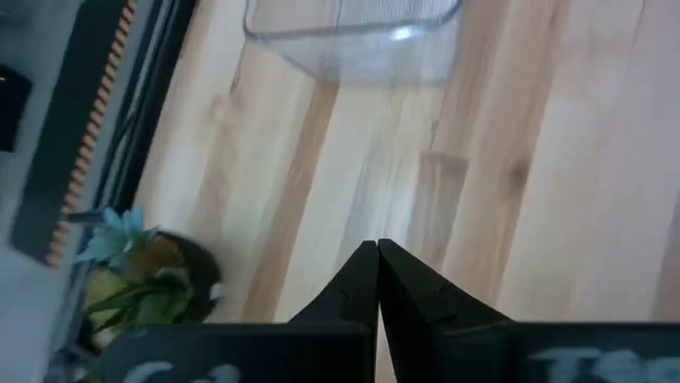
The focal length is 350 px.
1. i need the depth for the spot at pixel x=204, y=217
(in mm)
368 mm
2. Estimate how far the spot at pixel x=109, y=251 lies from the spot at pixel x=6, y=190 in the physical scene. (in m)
2.584 m
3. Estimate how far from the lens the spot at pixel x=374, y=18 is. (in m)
0.325 m
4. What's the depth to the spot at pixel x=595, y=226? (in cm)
23.7 cm
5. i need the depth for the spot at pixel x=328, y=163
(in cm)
32.1 cm
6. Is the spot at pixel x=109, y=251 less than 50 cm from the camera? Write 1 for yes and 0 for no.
1
